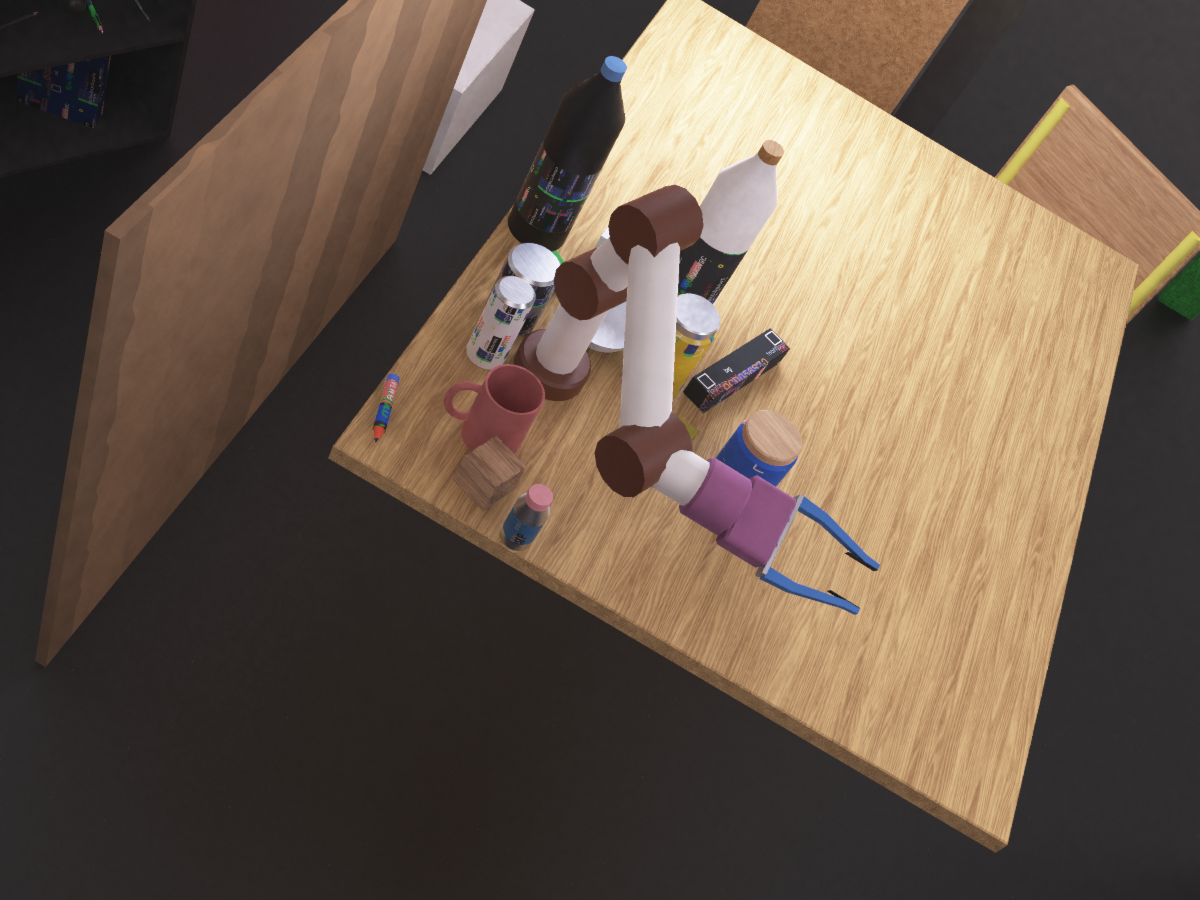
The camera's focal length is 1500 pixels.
The can seen at column 500, row 322 sits 1.88m from the camera.
The distance between the lens and the bottle seen at column 526, row 518 is 1.76m.
The can seen at column 500, row 322 and the bottle seen at column 526, row 518 are 0.27m apart.
Seen from the camera, the surface at column 190, row 557 lies at a depth of 2.68m.
Straight-line distance, the surface at column 411, row 864 to the box seen at column 736, row 370: 1.04m.
The distance between the lens and the surface at column 485, row 394 is 1.81m.
